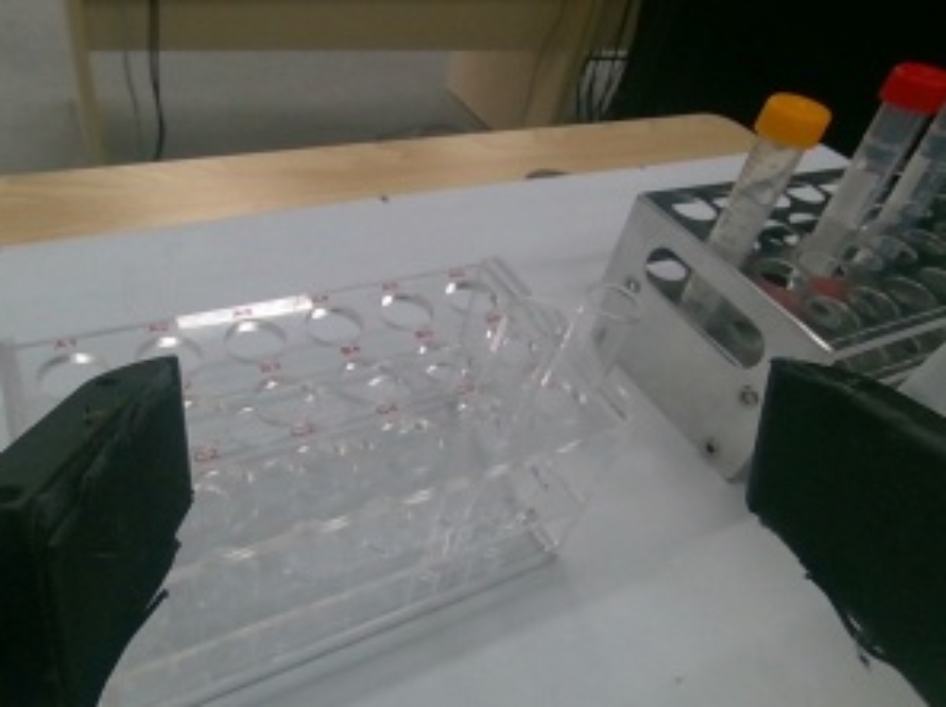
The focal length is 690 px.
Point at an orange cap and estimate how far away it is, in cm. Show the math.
Position in the image: (794, 119)
Endpoints: (762, 108), (824, 133)
Size in the image = √((824 - 762)² + (133 - 108)²) = 67 px
Real size ≈ 2.2 cm
Depth = focal length · real size / size in the image = 690 · 2.2 / 67 = 22.7 cm
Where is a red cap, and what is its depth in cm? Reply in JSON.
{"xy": [915, 87], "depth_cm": 25.3}
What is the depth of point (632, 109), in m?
1.449
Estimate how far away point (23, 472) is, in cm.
6.5
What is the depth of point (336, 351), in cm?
19.7
